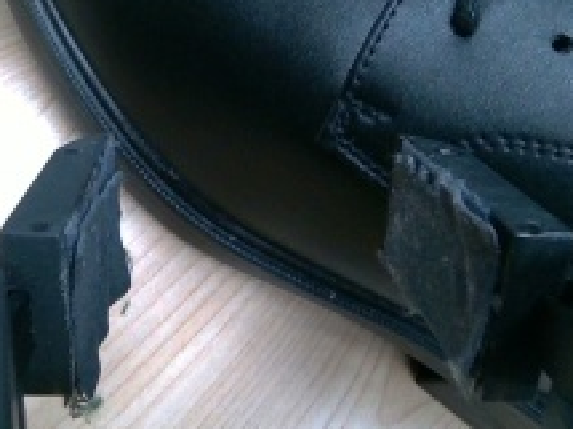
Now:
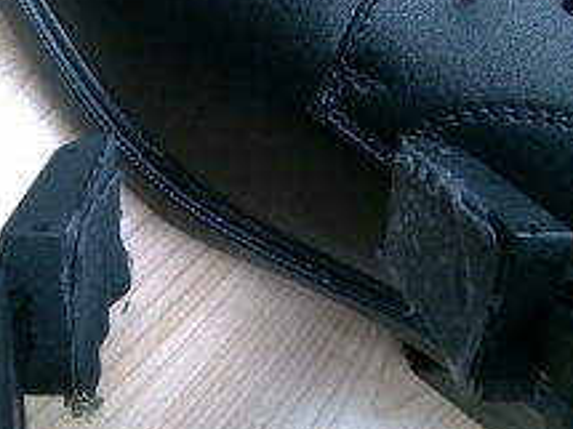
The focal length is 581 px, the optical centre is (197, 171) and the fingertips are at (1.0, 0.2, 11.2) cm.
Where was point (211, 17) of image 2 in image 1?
[226, 49]
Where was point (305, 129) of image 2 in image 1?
[314, 156]
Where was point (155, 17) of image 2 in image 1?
[173, 48]
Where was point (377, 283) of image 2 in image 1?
[381, 299]
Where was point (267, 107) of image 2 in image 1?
[278, 134]
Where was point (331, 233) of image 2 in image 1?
[338, 251]
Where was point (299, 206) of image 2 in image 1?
[308, 226]
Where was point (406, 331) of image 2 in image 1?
[408, 344]
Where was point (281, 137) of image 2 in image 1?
[291, 161]
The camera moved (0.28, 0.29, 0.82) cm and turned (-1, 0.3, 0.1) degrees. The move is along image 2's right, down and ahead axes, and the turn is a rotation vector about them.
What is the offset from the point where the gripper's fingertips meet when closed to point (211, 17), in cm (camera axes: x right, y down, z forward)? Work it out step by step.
Match in image 1: (226, 49)
Lens distortion: small, but the point shifts too little to triangulate reliably
Depth ≈ 12.2 cm
Right of the camera = (x - centre x) * depth / focal length = (211 - 197) * 12.2 / 581 = 0.3 cm
Down from the camera = (y - centre y) * depth / focal length = (17 - 171) * 12.2 / 581 = -3.2 cm
Offset = (right, down, depth) - fingertips = (0.3, -3.2, 12.2) - (1.0, 0.2, 11.2) = (-0.7, -3.4, 1.0) cm
Between the fingers? no
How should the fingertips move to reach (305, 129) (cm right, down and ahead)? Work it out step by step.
Match in image 1: (314, 156)
Lens distortion: small
With the camera's turn undone = (314, 156) rotated by (1, -0.3, -0.1) degrees = (311, 146)
Shift in y = 146 - 129 = 17 px
Pixels from centre = 146 - 171 = -25 px
Depth = (focal length * move down - pixels from centre * move ahead) / shift = (581 * 0.29 - (-25) * 0.82) / 17 = (168.49 - (-20.5)) / 17 = 188.99 / 17 = 11.1 cm
Right of the camera = (x - centre x) * depth / focal length = (305 - 197) * 11.1 / 581 = 2.1 cm
Down from the camera = (y - centre y) * depth / focal length = (129 - 171) * 11.1 / 581 = -0.8 cm
Offset = (right, down, depth) - fingertips = (2.1, -0.8, 11.1) - (1.0, 0.2, 11.2) = (1.1, -1.0, -0.1) cm
Between the fingers? yes
